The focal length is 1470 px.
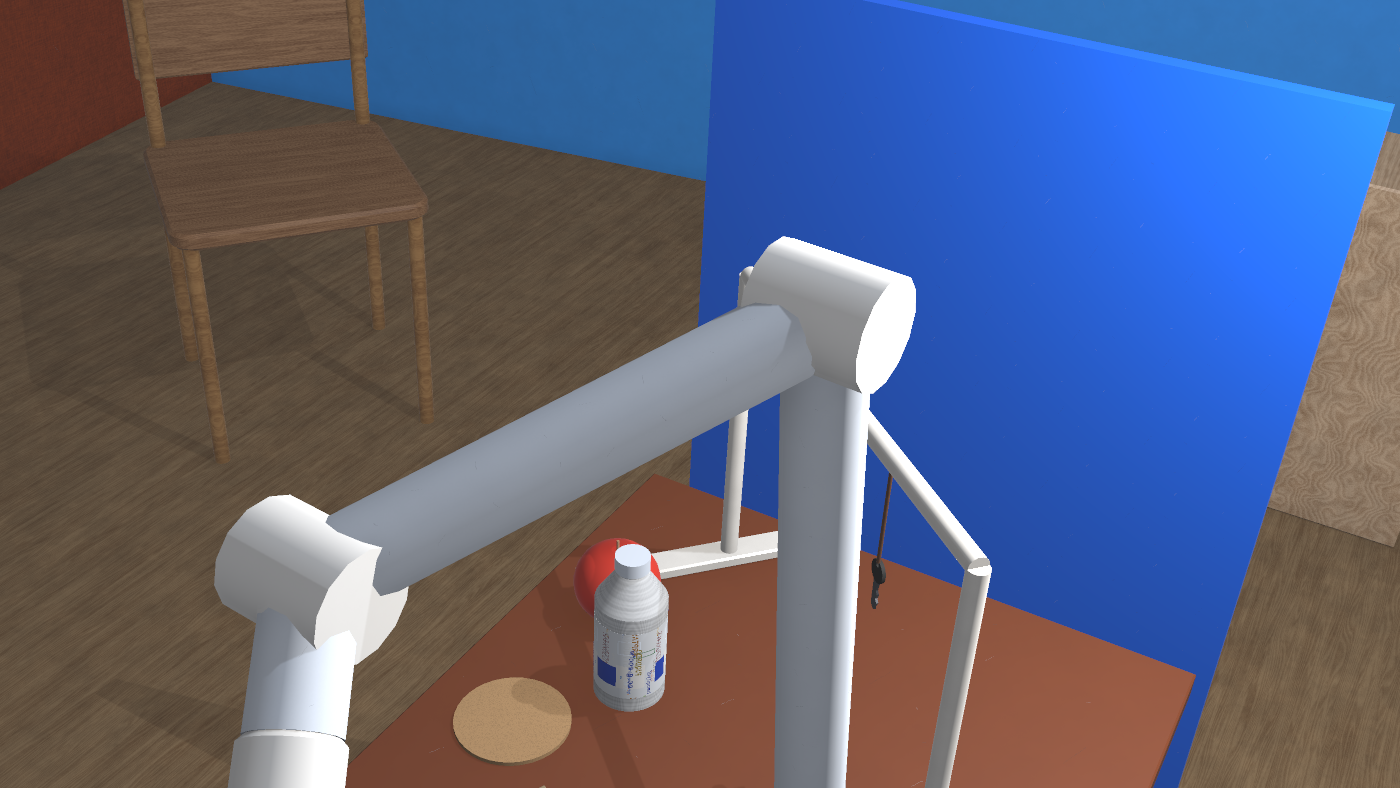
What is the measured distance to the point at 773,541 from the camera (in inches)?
57.57

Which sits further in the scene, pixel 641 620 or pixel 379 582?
pixel 641 620

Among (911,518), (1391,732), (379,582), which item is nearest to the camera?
(379,582)

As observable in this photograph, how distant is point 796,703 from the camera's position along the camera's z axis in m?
0.830

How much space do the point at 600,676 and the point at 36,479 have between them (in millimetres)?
1728

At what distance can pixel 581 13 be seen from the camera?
3709 mm

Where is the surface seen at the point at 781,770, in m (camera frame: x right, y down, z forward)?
(0.049, 0.225, 0.878)

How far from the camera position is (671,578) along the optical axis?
142.5 cm

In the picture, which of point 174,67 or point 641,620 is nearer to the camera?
point 641,620

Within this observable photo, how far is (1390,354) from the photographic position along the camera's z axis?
2467mm

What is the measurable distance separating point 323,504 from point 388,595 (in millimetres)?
1999

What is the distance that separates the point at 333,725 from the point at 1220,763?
72.34 inches

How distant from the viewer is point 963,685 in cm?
100.2

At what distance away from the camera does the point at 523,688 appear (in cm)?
128.3

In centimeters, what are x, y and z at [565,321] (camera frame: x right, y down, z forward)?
(-28.9, -15.6, 316.7)

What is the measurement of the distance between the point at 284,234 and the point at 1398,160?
1871 mm

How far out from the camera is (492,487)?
2.119 feet

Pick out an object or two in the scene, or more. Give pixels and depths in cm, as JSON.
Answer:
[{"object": "coaster", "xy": [512, 721], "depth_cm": 124.9}, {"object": "bottle", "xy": [630, 633], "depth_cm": 122.4}]
